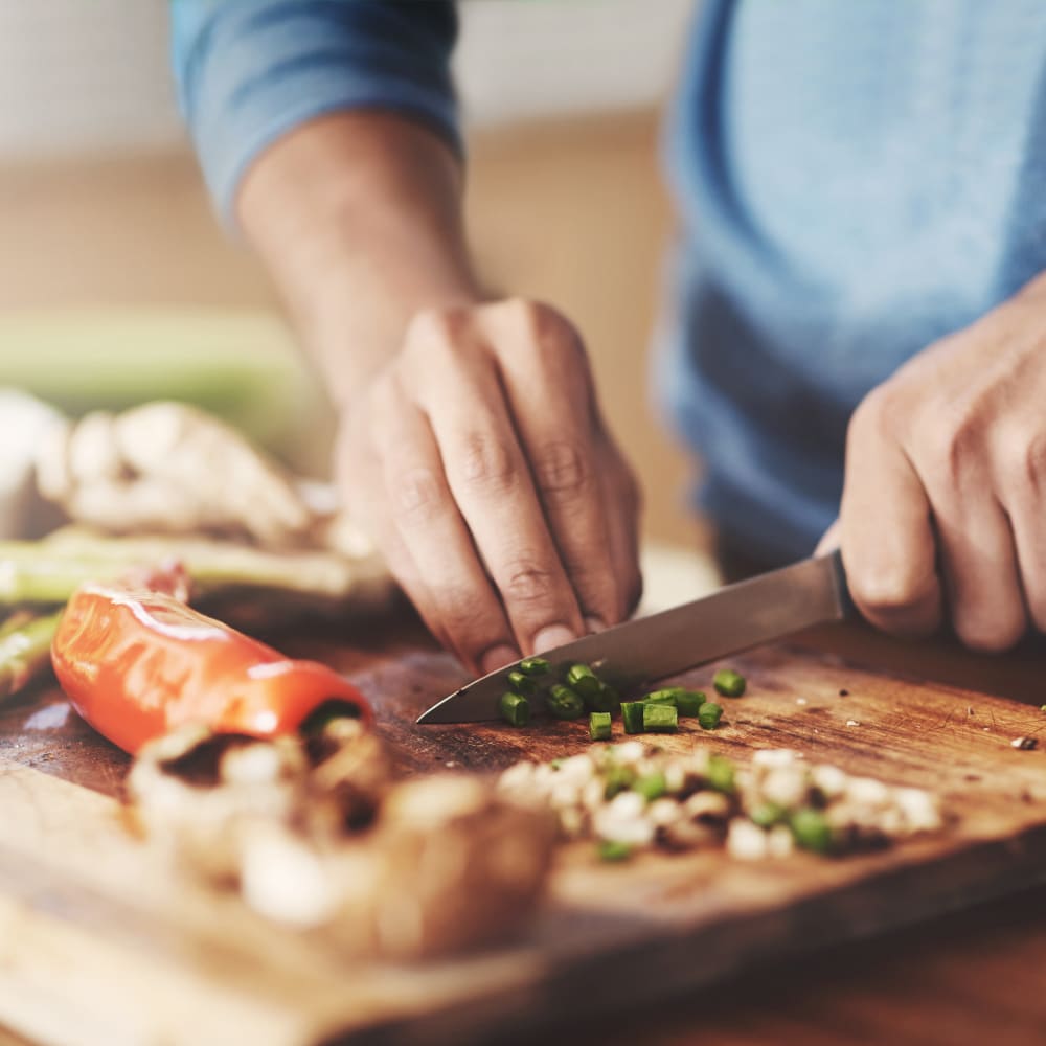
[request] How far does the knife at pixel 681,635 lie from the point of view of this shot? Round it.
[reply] Close to 0.45 metres.
